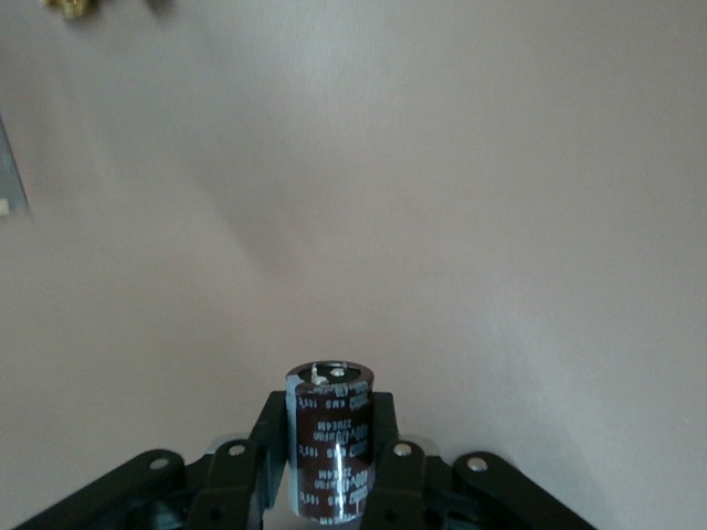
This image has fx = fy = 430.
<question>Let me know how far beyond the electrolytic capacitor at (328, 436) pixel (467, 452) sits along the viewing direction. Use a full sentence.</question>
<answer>Behind the electrolytic capacitor at (328, 436), at a greater camera distance, sits pixel (467, 452), by 18 centimetres.</answer>
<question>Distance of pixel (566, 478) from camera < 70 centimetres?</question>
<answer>Yes</answer>
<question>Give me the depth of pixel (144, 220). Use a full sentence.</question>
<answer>Measured from the camera, pixel (144, 220) is 29 centimetres away.</answer>
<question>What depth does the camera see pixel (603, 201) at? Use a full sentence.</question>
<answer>In camera coordinates, pixel (603, 201) has a depth of 27 centimetres.</answer>
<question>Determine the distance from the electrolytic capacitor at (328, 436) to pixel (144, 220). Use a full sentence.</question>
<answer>The distance separating the electrolytic capacitor at (328, 436) and pixel (144, 220) is roughly 22 centimetres.</answer>
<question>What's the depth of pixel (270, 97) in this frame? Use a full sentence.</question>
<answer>From the lens, pixel (270, 97) is about 27 centimetres away.</answer>
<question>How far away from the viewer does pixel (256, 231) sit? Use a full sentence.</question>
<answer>Pixel (256, 231) has a depth from the camera of 29 centimetres.</answer>
